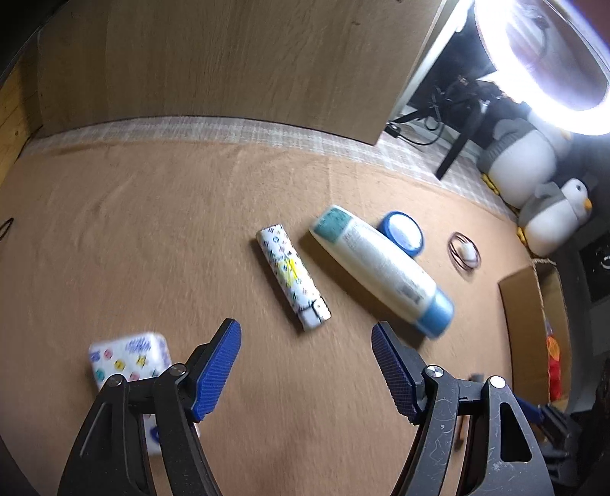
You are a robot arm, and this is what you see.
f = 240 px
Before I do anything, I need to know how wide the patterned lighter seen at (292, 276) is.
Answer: The width of the patterned lighter seen at (292, 276) is 2.2 centimetres.
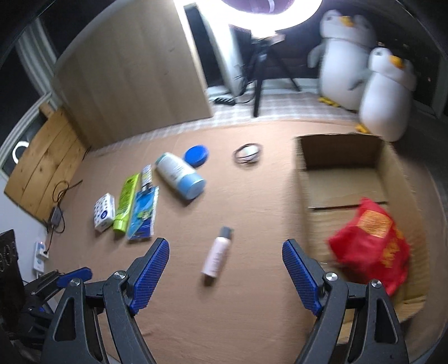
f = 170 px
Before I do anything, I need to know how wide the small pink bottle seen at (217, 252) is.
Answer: The width of the small pink bottle seen at (217, 252) is 2.2 centimetres.
